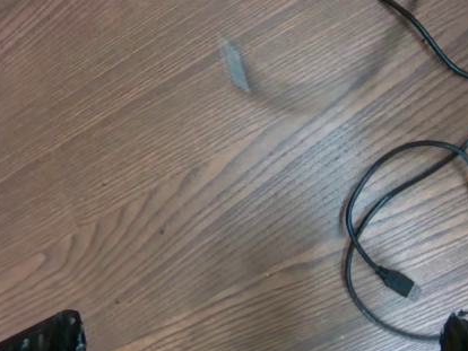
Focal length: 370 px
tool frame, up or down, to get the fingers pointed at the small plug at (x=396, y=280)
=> down
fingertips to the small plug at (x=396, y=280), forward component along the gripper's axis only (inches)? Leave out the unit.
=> 7.4
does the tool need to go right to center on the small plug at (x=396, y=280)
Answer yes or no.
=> Yes
